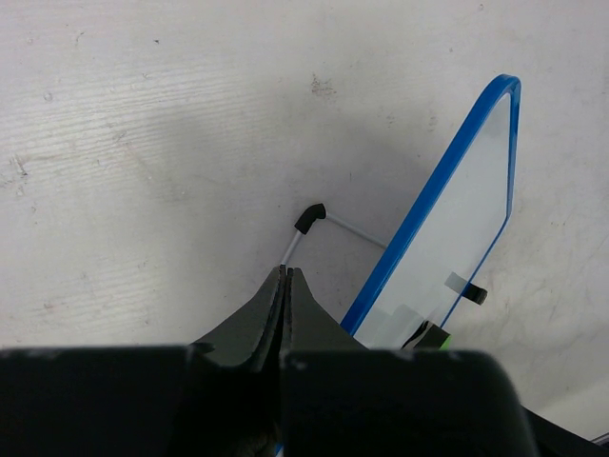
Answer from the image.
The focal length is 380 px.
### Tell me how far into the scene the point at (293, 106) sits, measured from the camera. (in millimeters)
254 millimeters.

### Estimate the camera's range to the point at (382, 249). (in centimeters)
30.1 centimeters.

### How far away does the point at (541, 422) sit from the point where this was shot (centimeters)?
22.6 centimeters.

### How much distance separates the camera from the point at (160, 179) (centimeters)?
24.0 centimeters.

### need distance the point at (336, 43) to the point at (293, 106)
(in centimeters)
5.2 centimeters.

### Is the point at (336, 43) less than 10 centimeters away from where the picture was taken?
No.

